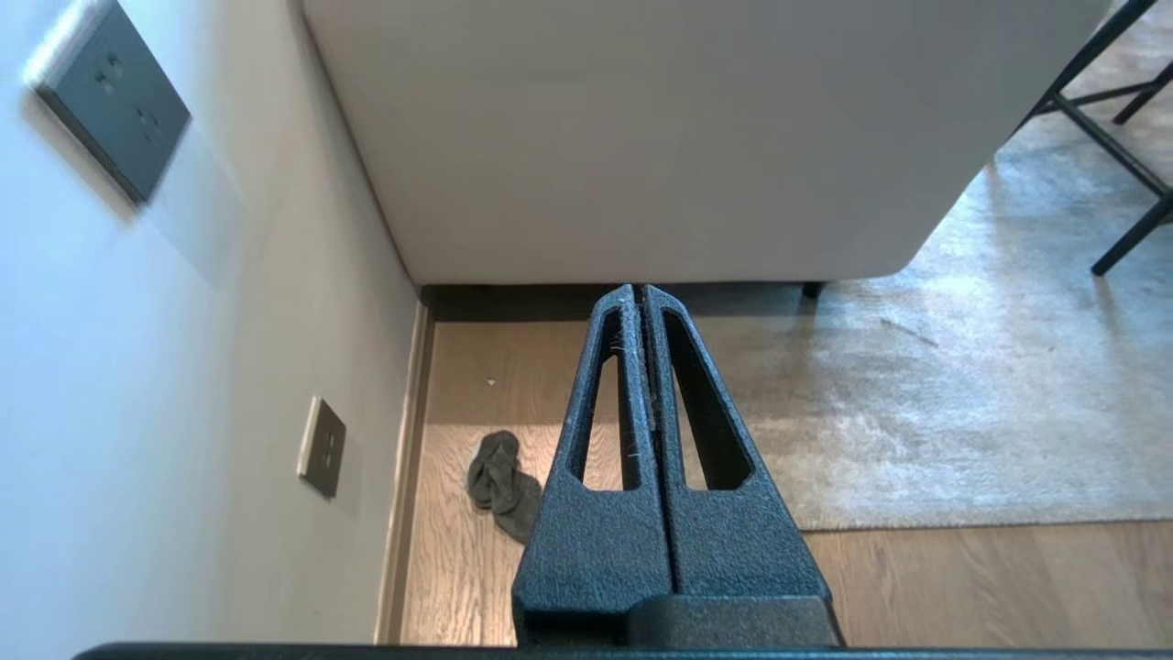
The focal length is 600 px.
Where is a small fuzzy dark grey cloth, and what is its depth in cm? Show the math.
Location: (502, 489)
Edge pixels: (474, 504), (532, 476)
Size in pixels = √((532 − 474)² + (504 − 476)²) = 64 px
True size ≈ 10.2 cm
Depth = focal length × true size / size in pixels = 600 × 10.2 / 64 = 95.6 cm
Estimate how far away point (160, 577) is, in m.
0.381
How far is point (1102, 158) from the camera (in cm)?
138.4
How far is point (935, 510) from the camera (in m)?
0.971
